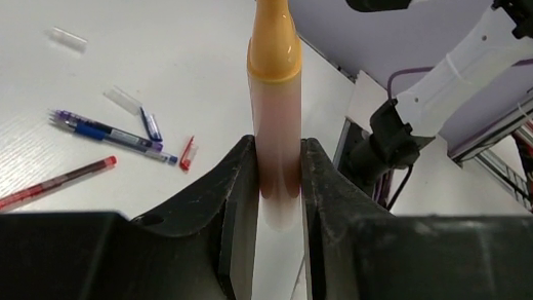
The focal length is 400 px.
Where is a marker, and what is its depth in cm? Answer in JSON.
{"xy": [276, 45], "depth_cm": 9.9}
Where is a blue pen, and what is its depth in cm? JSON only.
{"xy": [69, 124], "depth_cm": 41.4}
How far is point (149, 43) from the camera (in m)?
0.562
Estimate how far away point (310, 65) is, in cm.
79.2
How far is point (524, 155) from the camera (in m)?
1.399
